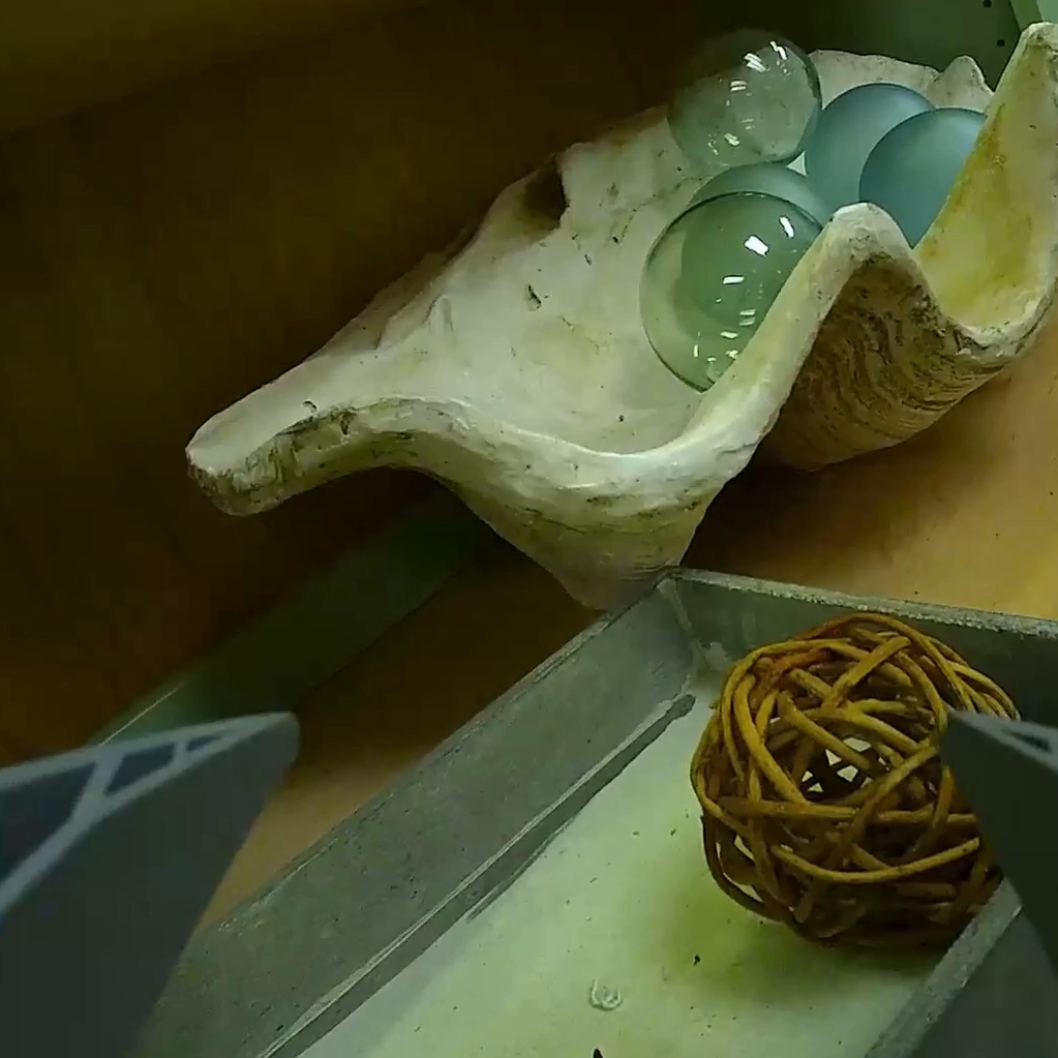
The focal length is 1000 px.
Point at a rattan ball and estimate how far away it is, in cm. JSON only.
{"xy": [840, 827], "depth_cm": 21.1}
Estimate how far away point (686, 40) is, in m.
0.86
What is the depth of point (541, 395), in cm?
53.3
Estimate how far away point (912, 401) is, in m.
0.42
